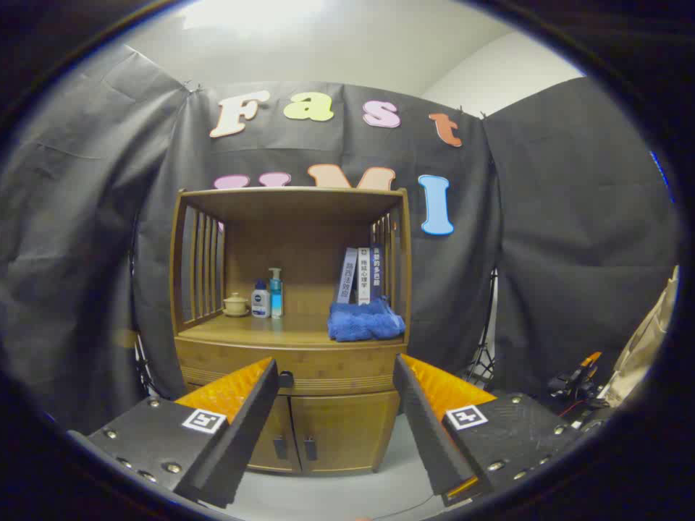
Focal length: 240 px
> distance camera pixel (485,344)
107.3 centimetres
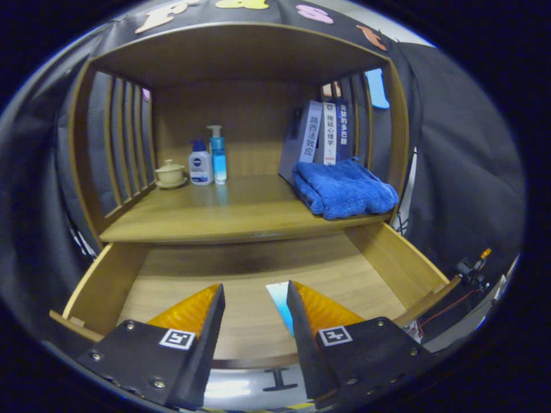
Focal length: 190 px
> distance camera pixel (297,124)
46.0 centimetres
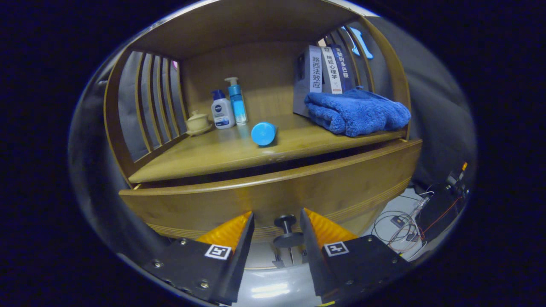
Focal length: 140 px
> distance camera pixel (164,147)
27.3 centimetres
